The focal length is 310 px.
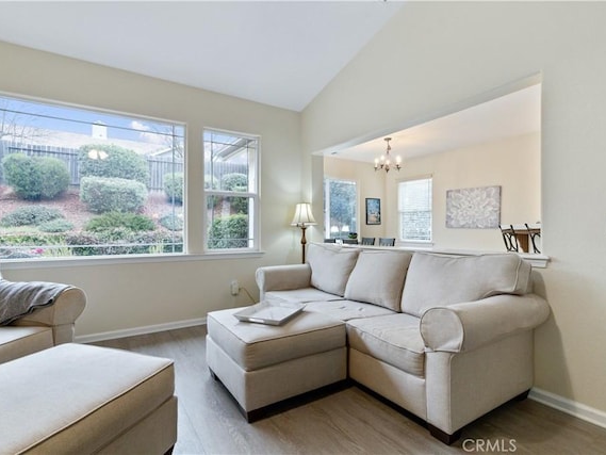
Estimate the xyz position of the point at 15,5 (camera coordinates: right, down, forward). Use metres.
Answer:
(-2.21, -1.70, 2.29)

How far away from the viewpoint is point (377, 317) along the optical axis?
7.52 feet

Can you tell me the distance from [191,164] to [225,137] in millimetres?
584

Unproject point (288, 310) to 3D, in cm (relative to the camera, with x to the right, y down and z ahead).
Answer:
(-11, 58, 220)

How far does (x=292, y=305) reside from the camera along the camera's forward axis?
2477mm

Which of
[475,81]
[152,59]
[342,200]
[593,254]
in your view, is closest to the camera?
[593,254]

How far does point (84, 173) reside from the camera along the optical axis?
9.71 feet

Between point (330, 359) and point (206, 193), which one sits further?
point (206, 193)

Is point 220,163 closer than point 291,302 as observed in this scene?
No

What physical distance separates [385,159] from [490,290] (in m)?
3.87

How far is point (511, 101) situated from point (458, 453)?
361cm

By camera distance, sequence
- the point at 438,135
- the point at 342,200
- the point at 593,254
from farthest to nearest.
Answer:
1. the point at 342,200
2. the point at 438,135
3. the point at 593,254

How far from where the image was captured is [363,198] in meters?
6.56

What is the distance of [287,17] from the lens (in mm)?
2820

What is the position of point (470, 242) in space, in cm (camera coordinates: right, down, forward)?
(284, 25, 547)

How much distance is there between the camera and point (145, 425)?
1.25 m

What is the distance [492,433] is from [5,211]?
3.92 m

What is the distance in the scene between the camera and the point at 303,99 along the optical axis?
410 cm

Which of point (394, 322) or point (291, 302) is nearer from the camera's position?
point (394, 322)

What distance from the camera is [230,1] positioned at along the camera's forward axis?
8.47ft

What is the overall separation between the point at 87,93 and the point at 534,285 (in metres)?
4.00

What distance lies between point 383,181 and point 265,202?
371cm

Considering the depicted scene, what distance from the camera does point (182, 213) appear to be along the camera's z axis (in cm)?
348
